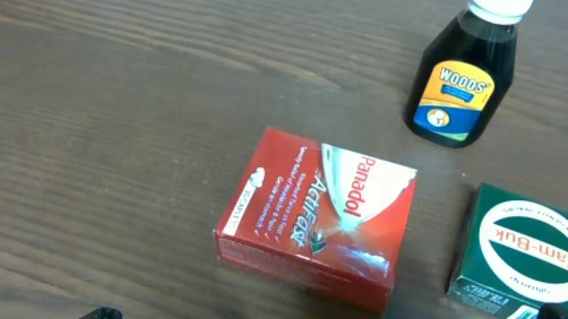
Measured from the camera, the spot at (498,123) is 29.1 centimetres away.
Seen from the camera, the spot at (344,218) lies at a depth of 20.5 centimetres.
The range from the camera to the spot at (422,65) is 25.1 centimetres.
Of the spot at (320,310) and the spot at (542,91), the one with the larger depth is the spot at (542,91).
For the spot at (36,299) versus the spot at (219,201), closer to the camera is the spot at (36,299).
